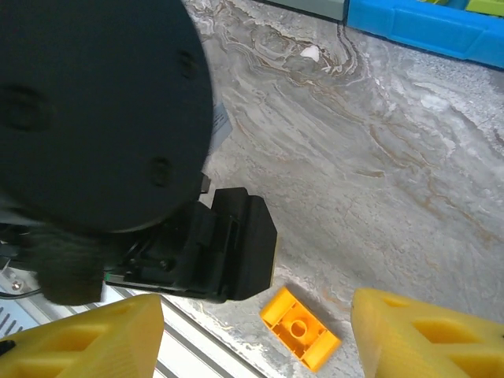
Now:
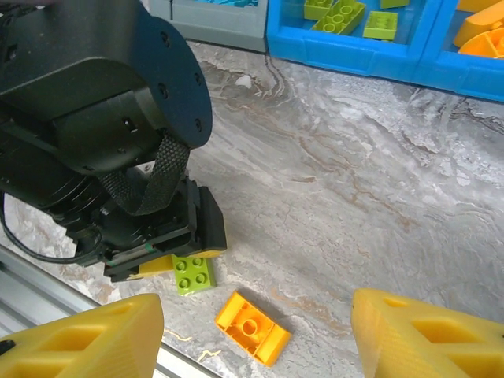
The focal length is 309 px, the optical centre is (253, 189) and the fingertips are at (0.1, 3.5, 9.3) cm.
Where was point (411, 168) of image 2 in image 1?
[501, 174]
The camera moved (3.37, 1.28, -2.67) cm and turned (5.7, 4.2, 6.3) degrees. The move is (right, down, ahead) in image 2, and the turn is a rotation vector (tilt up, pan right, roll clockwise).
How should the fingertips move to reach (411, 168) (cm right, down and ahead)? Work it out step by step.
Match in image 1: (501, 174)
Lens distortion: small
With the camera's turn undone = (501, 174) rotated by (-5.7, -4.2, -6.3) degrees = (464, 180)
Disparity in x = 464 - 411 = 53 px
Pixels from centre = 464 - 253 = 211 px
Depth = (focal length * move right - pixels from centre * move ahead) / disparity = (309 * 3.37 - 211 * (-2.67)) / 53 = (1041.33 - (-563.37)) / 53 = 1604.7 / 53 = 30.3 cm
Right of the camera ~ 15.7 cm
Down from the camera ~ -2.1 cm
Offset = (right, down, depth) - fingertips = (15.7, -2.1, 30.3) - (0.1, 3.5, 9.3) = (15.6, -5.6, 21.0) cm
Between the fingers? no
